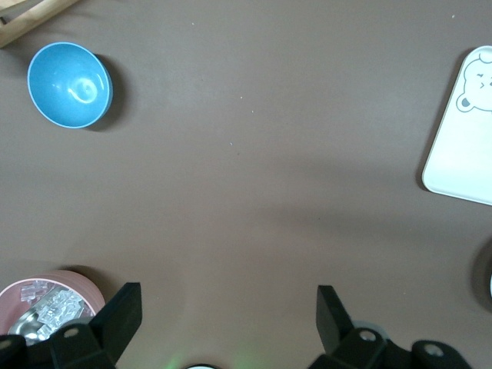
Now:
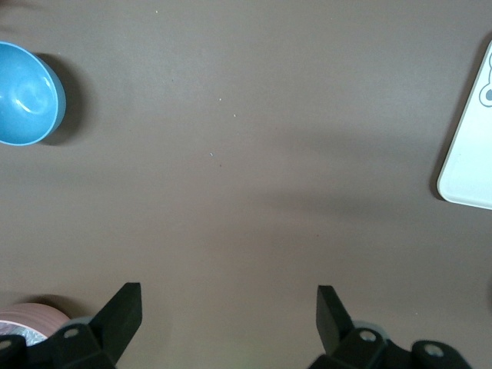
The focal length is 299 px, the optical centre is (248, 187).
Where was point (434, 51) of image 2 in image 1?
[419, 65]
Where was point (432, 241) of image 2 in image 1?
[417, 228]
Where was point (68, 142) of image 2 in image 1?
[109, 129]
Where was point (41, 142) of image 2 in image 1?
[87, 128]
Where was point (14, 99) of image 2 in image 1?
[69, 89]
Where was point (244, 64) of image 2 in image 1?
[262, 69]
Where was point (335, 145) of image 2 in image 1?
[336, 140]
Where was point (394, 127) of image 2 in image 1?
[386, 126]
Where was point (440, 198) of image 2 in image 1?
[425, 189]
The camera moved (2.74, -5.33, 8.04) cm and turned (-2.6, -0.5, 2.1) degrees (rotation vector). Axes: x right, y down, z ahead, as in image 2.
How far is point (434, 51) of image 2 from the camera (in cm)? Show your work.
Match in image 1: (419, 65)
Lens distortion: small
With the camera's turn undone = (419, 65) rotated by (2.6, 0.5, -2.1) degrees = (421, 42)
Disparity in x = 421 - 434 = -13 px
Pixels from centre = 421 - 248 = 173 px
Depth = (focal length * move right - pixels from centre * move ahead) / disparity = (299 * 2.74 - 173 * 8.04) / (-13) = (819.26 - 1390.92) / (-13) = -571.66 / (-13) = 44.0 cm
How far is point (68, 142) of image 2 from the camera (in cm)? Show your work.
Match in image 1: (109, 129)
Lens distortion: small
With the camera's turn undone = (109, 129) rotated by (2.6, 0.5, -2.1) degrees = (109, 120)
Disparity in x = 109 - 68 = 41 px
Pixels from centre = 109 - 248 = -139 px
Depth = (focal length * move right - pixels from centre * move ahead) / disparity = (299 * 2.74 - (-139) * 8.04) / 41 = (819.26 - (-1117.56)) / 41 = 1936.82 / 41 = 47.2 cm
